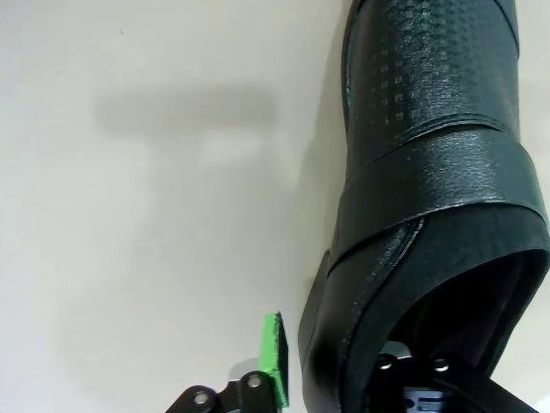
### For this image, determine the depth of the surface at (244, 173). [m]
0.160

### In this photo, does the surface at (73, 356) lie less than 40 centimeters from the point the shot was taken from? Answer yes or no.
Yes.

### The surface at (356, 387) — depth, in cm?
9.2

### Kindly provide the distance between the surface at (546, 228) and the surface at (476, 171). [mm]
31

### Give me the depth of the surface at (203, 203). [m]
0.161

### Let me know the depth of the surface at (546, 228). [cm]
8.4

